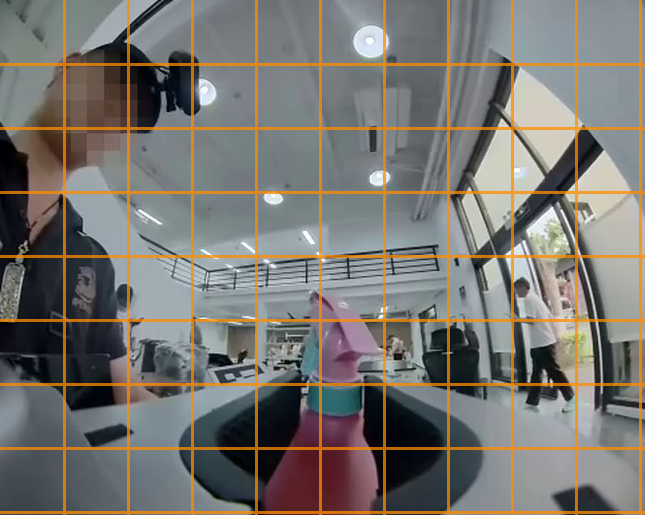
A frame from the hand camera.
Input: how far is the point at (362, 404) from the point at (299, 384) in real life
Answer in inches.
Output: 1.3
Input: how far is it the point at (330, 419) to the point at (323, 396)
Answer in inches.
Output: 0.5
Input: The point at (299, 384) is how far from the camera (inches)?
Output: 3.4
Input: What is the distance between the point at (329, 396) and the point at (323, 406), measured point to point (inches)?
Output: 0.2
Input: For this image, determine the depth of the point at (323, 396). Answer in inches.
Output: 3.1
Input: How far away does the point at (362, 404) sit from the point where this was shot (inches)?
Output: 3.2
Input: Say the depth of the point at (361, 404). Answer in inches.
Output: 3.2
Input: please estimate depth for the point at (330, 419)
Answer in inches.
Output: 3.0
